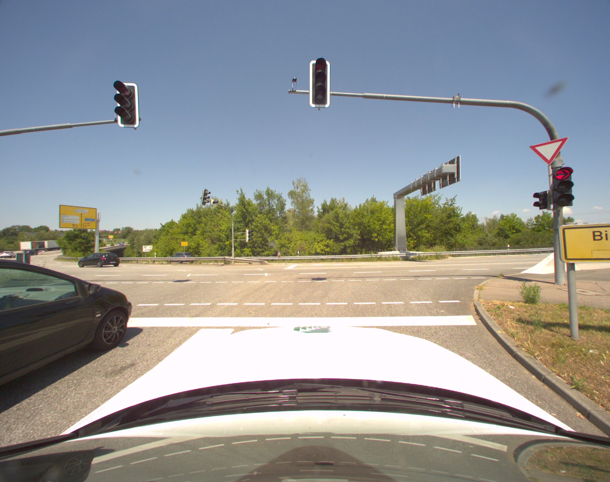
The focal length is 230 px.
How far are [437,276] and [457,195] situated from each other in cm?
2806

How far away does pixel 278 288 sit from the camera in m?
7.85

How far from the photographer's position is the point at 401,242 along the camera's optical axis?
2747 centimetres

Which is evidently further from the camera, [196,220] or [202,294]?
[196,220]

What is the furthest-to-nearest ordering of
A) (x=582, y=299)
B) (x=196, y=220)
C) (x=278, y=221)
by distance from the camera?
(x=196, y=220) → (x=278, y=221) → (x=582, y=299)

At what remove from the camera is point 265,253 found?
3024cm

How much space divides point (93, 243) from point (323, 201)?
49.2 metres

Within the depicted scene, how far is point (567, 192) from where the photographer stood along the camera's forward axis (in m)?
6.71

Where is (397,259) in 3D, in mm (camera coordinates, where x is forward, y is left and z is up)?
(25279, -9791, -2206)

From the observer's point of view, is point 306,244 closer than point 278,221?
Yes

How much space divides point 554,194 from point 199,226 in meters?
44.7

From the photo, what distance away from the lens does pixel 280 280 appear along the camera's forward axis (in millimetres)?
9555

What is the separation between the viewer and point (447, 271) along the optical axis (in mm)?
11606

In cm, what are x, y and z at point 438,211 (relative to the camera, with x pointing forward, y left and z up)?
(3132, -1775, 386)

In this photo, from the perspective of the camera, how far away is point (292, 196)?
3929 cm

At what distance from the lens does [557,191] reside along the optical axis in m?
6.82

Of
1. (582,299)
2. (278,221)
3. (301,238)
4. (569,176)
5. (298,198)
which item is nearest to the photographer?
(582,299)

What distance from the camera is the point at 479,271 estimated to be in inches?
433

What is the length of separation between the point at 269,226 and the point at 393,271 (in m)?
21.8

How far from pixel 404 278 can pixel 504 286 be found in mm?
3214

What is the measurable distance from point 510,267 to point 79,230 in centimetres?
6397

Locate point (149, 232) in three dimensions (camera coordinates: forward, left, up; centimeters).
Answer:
(7886, 5528, 239)

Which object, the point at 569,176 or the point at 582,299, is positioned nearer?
the point at 582,299
